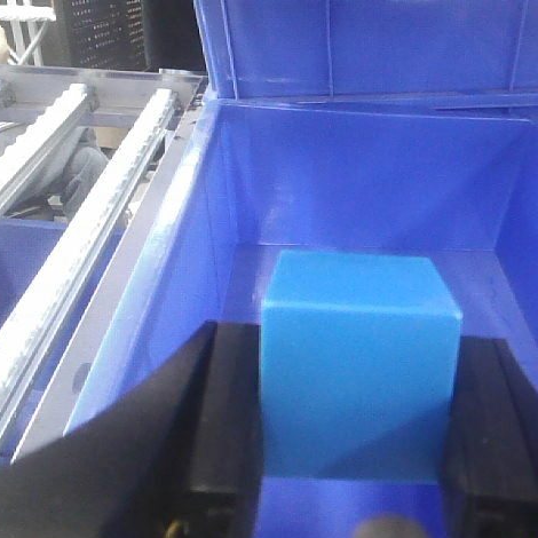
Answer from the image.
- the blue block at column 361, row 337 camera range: 9.5 cm
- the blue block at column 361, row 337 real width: 3.3 cm
